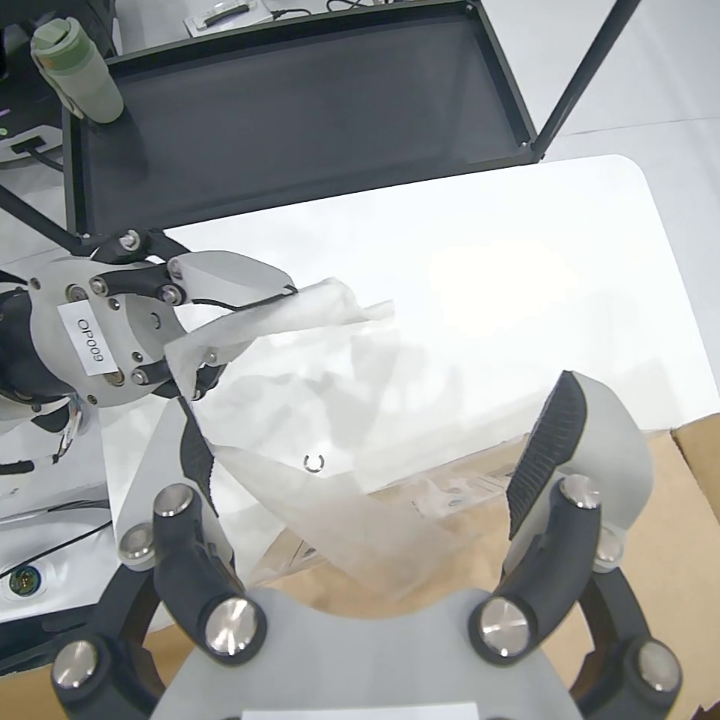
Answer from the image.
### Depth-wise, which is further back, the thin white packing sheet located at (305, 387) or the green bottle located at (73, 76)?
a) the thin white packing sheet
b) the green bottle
b

